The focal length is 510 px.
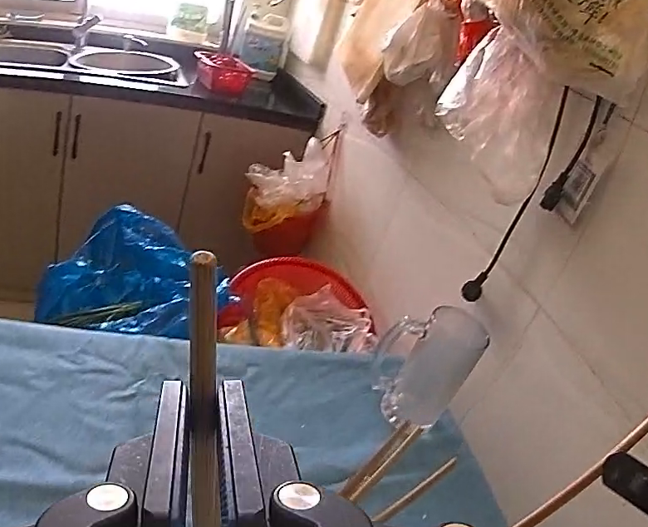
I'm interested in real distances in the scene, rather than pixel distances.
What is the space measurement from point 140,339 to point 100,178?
0.918 m

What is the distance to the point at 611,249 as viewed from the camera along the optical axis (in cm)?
61.8

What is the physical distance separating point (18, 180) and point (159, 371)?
1.028 m

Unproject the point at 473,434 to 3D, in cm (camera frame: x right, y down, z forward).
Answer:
(26.3, 28.1, 80.9)

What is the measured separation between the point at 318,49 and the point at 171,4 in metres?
0.657

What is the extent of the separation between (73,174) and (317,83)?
2.564 ft

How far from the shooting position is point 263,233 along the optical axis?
4.356 ft

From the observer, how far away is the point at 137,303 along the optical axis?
32.55 inches

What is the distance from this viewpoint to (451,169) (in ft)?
3.075

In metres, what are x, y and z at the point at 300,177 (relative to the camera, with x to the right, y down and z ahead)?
(-0.055, -0.211, 1.252)

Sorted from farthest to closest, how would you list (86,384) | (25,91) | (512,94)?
(25,91) → (512,94) → (86,384)

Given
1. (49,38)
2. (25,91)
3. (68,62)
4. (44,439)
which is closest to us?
(44,439)

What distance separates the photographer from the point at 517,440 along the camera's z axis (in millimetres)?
720

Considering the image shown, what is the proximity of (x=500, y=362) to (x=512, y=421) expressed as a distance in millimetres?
97

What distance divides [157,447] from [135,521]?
0.019 metres

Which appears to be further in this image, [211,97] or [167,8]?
[167,8]

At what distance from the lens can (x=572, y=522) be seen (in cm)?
58.9

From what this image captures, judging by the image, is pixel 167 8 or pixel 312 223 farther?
pixel 167 8

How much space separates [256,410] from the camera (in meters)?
0.565

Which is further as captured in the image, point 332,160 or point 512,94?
point 332,160

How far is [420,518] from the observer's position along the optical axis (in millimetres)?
516

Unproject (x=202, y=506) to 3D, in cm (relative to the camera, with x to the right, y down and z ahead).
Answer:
(-2.9, 6.3, 11.9)

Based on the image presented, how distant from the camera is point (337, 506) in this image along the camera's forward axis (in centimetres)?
7.8
